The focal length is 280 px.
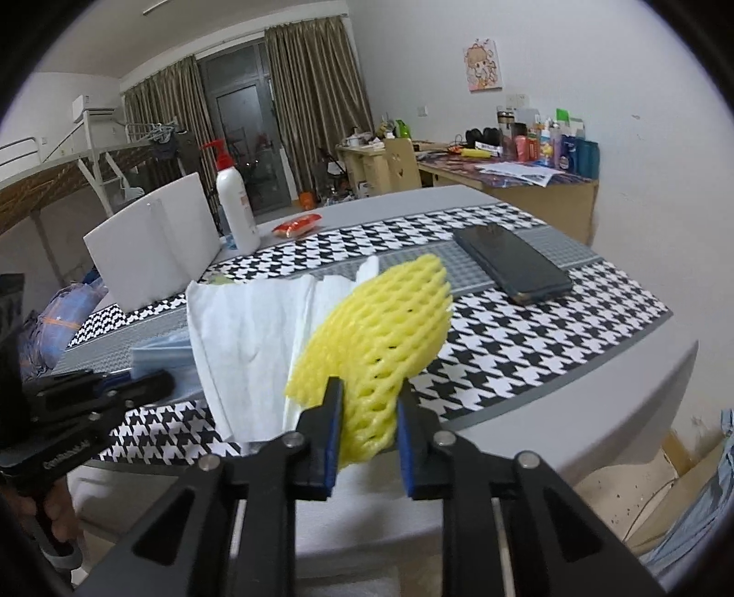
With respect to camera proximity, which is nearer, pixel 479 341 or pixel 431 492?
pixel 431 492

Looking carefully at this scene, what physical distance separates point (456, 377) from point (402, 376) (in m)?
0.093

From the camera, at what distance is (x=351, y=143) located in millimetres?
2449

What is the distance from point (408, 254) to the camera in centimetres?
33.4

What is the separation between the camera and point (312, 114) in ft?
9.717

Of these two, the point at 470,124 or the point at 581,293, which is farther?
the point at 470,124

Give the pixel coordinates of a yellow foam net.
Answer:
(381,331)

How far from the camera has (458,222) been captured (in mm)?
402

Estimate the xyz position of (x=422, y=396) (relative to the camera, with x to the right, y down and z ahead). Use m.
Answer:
(0.036, 0.054, 0.175)

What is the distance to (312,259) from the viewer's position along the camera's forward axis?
0.366m

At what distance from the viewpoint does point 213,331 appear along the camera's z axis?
0.164 meters

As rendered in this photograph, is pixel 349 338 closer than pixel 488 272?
Yes

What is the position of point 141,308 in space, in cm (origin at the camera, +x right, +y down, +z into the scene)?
(-37.9, -0.7, 35.9)

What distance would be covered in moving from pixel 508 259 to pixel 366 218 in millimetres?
267

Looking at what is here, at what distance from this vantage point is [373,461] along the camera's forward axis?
5.67 inches

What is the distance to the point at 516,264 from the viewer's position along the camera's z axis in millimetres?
259

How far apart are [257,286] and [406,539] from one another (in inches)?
6.99

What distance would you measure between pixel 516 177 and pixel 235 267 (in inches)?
29.28

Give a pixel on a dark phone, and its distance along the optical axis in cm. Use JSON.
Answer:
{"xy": [509, 264], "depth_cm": 25.9}
